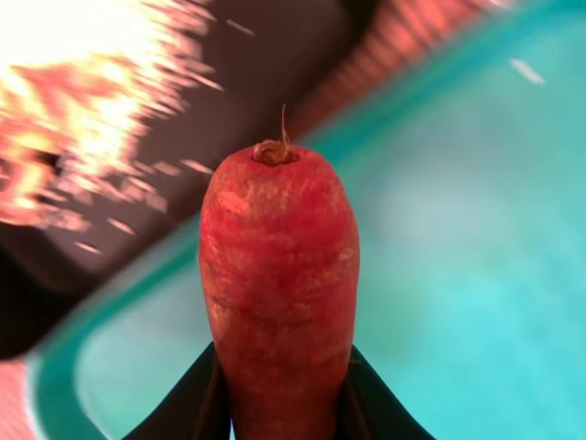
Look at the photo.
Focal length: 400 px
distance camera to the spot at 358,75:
14.9 cm
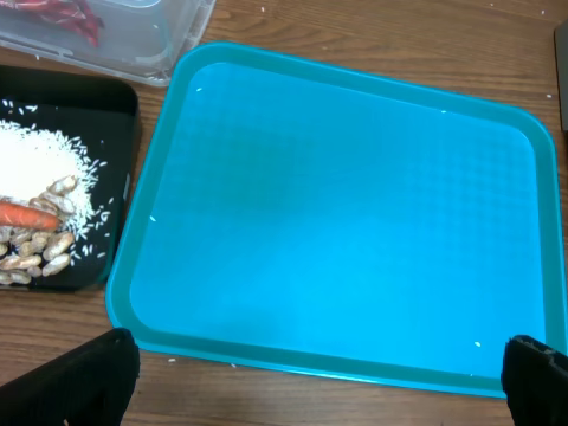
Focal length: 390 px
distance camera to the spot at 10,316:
32.4 cm
